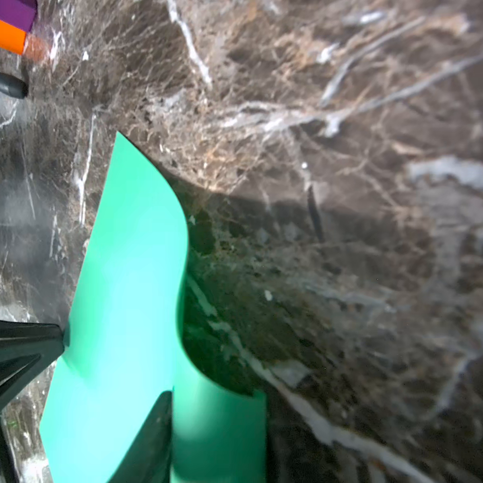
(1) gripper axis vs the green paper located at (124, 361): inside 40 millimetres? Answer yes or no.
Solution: No.
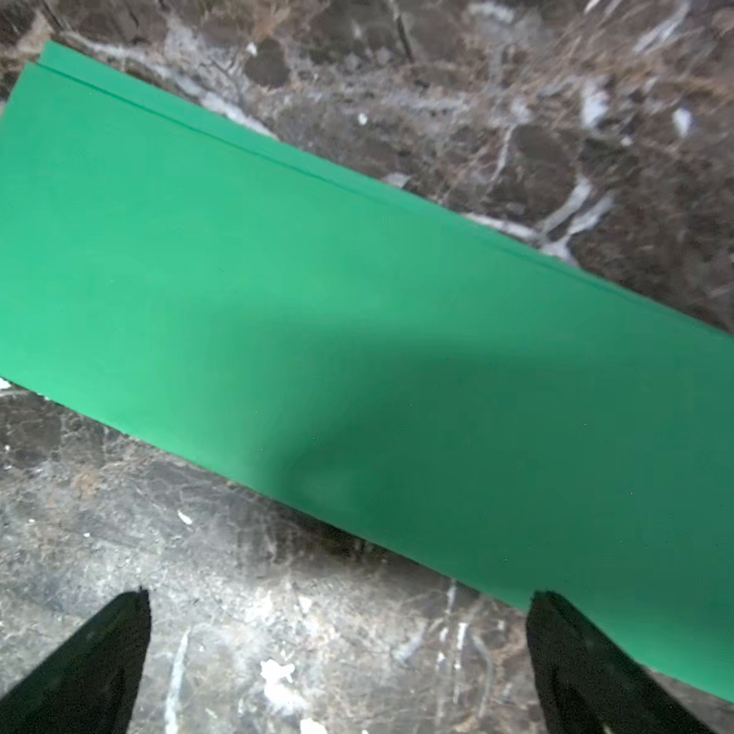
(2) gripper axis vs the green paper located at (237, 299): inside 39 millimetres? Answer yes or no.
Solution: No.
